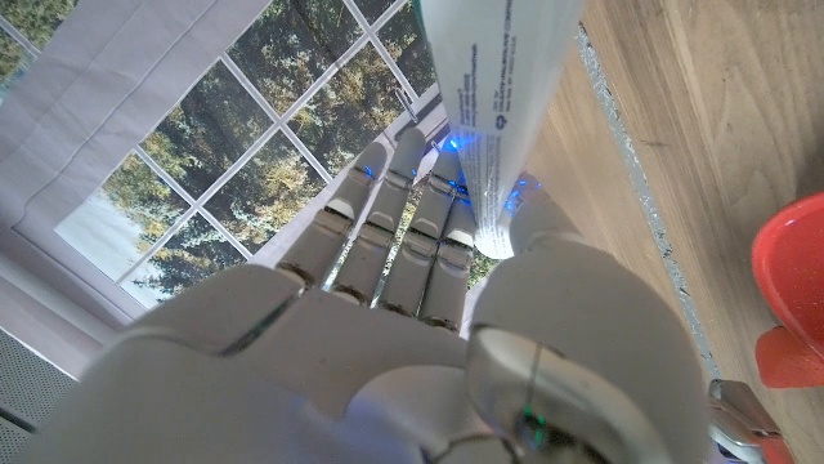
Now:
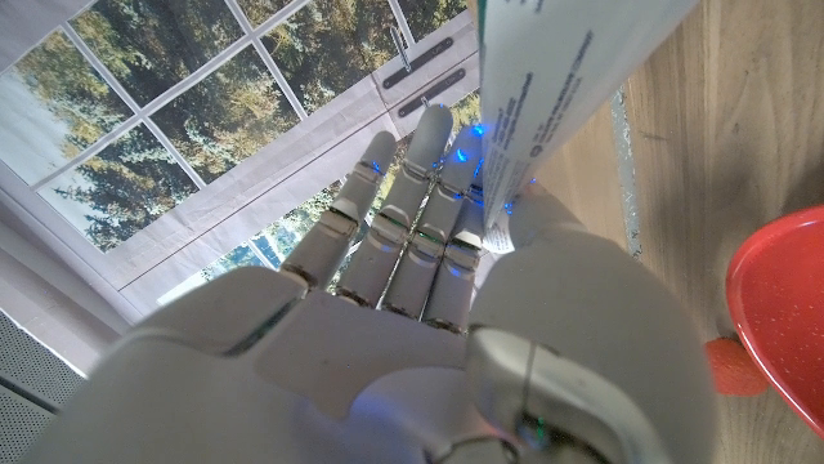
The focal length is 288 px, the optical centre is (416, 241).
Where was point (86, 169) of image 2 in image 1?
[156, 259]
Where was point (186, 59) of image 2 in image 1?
[228, 153]
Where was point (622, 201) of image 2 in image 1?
[640, 205]
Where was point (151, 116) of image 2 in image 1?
[204, 205]
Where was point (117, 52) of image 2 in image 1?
[176, 159]
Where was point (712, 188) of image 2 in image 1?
[724, 183]
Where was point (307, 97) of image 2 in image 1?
[330, 163]
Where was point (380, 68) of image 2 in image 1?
[390, 125]
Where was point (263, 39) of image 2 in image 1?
[289, 123]
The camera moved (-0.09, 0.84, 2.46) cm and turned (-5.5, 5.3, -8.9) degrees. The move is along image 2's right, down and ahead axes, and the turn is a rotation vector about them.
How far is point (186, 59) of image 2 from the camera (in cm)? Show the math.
In image 1: (228, 153)
Lens distortion: small, but non-square pixels can throw off triangulation
Depth ≈ 40.9 cm
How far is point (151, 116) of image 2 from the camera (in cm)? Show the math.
In image 1: (204, 205)
Lens distortion: small, but non-square pixels can throw off triangulation
Depth ≈ 42.6 cm
